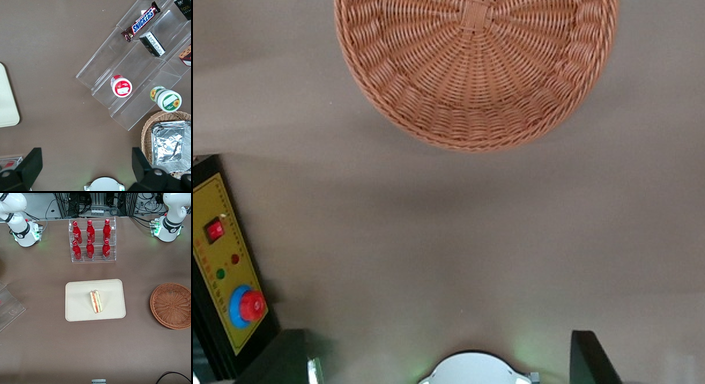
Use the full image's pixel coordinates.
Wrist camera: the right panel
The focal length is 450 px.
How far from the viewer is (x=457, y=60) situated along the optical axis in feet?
1.722

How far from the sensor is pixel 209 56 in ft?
1.865

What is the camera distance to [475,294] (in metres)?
0.673

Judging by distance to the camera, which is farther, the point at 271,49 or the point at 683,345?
the point at 683,345

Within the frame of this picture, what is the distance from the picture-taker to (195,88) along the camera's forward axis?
23.15 inches

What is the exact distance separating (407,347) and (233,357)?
0.822ft

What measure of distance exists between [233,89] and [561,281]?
513mm

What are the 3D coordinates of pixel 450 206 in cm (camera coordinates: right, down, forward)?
(0.3, 2.0, 61.7)

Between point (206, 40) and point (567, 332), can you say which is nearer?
point (206, 40)

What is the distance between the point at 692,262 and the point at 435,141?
406 millimetres

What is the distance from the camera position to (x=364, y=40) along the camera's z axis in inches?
19.86

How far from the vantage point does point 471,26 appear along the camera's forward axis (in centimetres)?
50.8

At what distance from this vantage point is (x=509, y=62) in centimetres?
51.9

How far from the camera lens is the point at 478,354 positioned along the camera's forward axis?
2.278 feet

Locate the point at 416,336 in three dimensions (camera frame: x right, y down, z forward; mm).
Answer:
(-50, 229, 717)

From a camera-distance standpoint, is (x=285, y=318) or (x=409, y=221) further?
(x=285, y=318)

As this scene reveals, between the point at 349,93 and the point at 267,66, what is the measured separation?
105 mm
